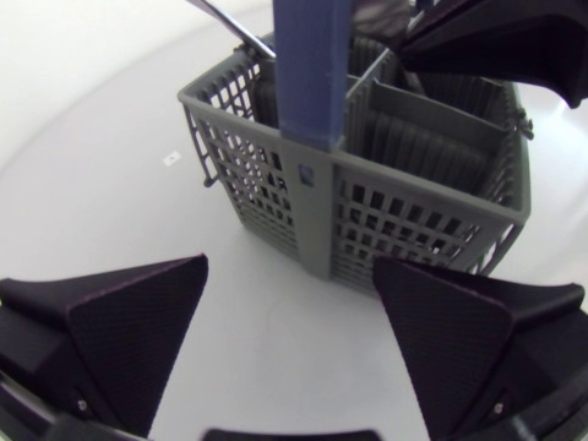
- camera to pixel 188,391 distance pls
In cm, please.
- 14.6 centimetres
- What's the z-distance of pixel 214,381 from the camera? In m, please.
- 0.150 metres
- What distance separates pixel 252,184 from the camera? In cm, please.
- 14.7 centimetres
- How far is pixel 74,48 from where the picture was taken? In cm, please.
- 33.0 centimetres
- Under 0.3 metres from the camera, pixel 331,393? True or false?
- True
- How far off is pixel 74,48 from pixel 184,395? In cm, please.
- 59.5 centimetres
